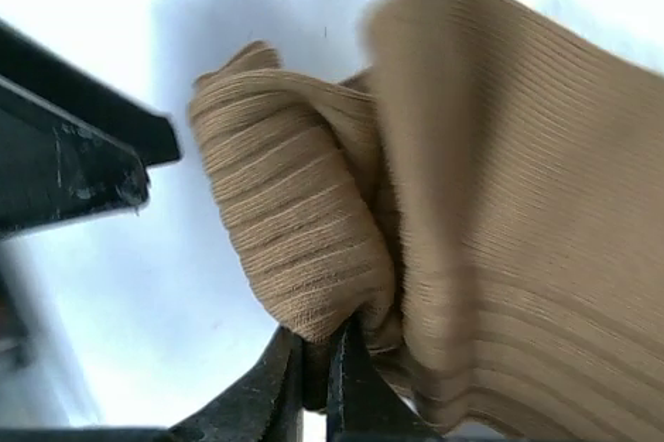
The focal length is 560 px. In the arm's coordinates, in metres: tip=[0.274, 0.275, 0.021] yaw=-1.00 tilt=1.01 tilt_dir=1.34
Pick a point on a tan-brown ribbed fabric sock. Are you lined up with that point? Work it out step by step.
Tan-brown ribbed fabric sock: at (544, 221)
Going straight down, the gripper lands at: (359, 319)
Gap right in the picture: about 0.055 m
Gap up in the picture: about 0.035 m
Picture right, in the arm's axes = (cos(yaw), sin(yaw)) = (cos(-1.00), sin(-1.00)) = (0.540, -0.841)
Picture up, in the arm's axes = (-sin(yaw), cos(yaw)) = (0.841, 0.540)
Move = gap right * picture right + gap up * picture up = 0.055 * (0.540, -0.841) + 0.035 * (0.841, 0.540) = (0.059, -0.027) m
Goal = tip + move = (0.274, 0.275) + (0.059, -0.027) = (0.333, 0.248) m
Length of the move = sqrt(0.059^2 + (-0.027)^2) = 0.065 m
Lined up (within 0.02 m)? 0.065 >= 0.02, so no
